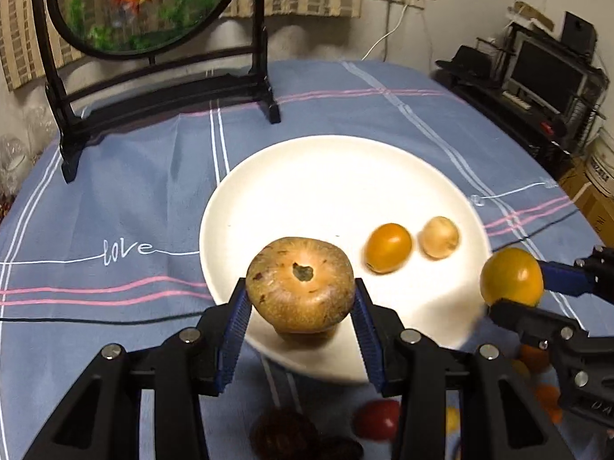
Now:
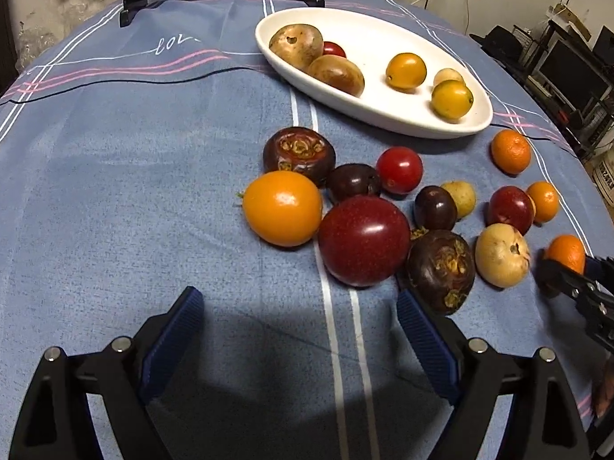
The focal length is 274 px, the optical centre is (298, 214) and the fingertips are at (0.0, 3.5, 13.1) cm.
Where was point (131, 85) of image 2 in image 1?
[93, 328]
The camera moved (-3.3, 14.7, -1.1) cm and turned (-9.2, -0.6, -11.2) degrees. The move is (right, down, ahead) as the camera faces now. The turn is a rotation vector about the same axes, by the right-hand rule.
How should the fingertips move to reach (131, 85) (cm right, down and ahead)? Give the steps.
In image 1: (93, 328)
Lens distortion: too large to triangulate
Depth by eye ≈ 19.1 cm
Right of the camera ≈ -14.9 cm
Down from the camera ≈ -11.5 cm
From the fingertips = (right, down, depth) - fingertips = (-14.9, -11.5, 19.1) - (0.0, 3.5, 13.1) = (-14.9, -15.0, 6.0) cm
Would the fingertips close on that exact spot? no
